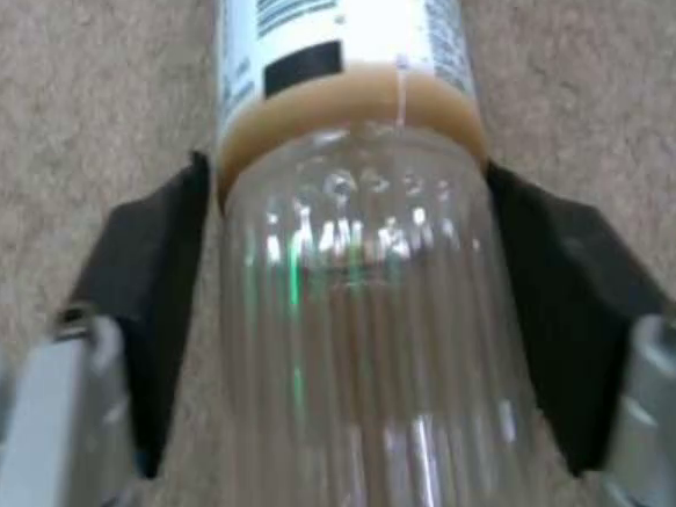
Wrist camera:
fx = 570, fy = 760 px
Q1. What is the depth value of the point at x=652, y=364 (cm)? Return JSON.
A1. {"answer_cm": 7.8}

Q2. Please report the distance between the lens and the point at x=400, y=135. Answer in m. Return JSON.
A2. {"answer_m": 0.096}

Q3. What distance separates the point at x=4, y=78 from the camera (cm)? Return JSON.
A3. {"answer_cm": 15.4}

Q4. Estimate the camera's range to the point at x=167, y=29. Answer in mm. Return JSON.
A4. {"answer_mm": 154}

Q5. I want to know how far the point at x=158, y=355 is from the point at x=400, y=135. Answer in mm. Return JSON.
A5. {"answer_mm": 48}

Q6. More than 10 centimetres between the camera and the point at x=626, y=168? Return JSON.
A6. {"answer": true}

